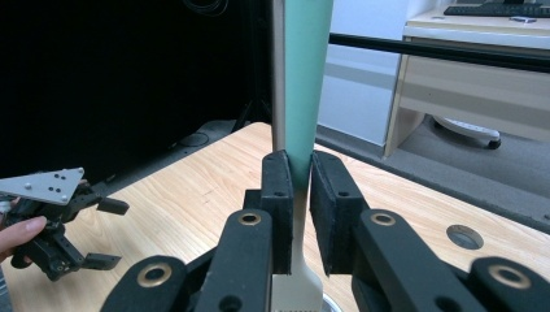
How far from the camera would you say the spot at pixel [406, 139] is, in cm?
About 182.4 centimetres.
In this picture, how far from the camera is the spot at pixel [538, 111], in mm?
About 1119 millimetres.
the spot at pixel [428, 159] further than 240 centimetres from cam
Nope.
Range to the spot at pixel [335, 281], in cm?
About 38.5 centimetres.
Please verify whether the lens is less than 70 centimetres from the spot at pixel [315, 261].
Yep.
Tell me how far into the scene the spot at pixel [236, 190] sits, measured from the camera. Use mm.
About 557 millimetres.
